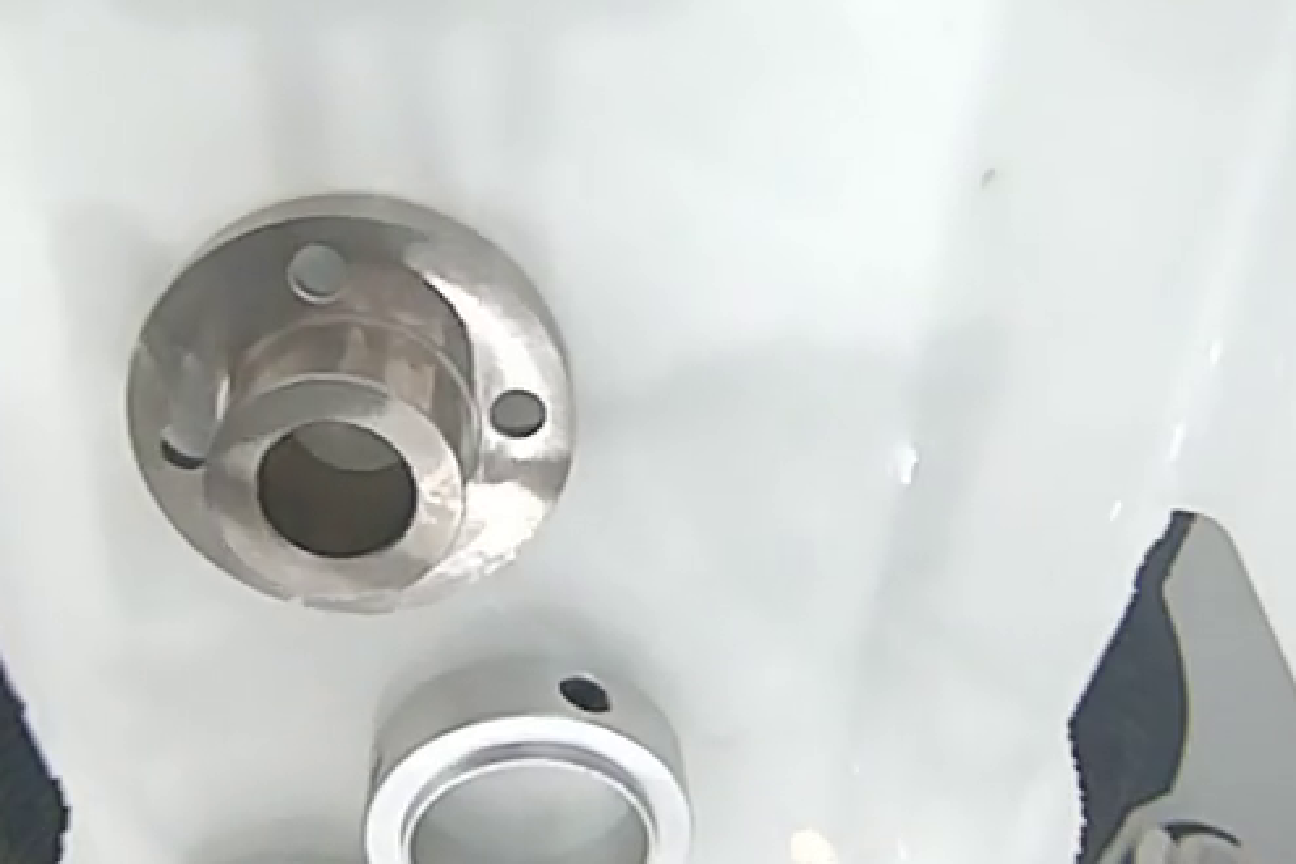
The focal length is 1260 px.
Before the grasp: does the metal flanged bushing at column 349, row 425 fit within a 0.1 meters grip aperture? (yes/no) yes
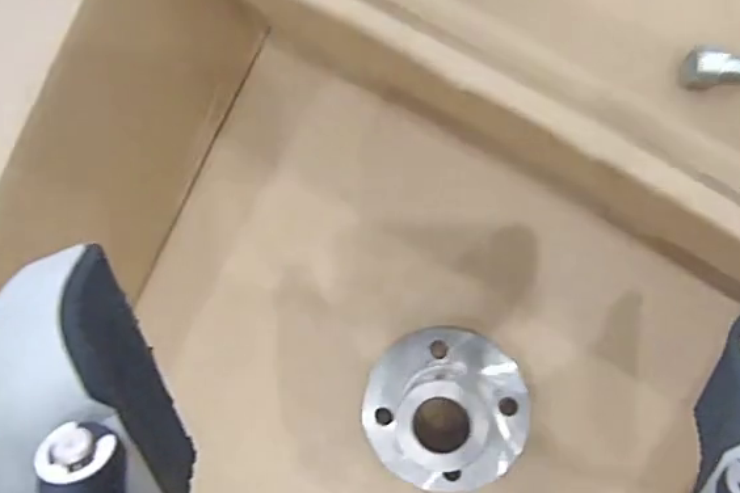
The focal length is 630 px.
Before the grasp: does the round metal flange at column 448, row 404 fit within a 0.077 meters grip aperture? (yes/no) yes
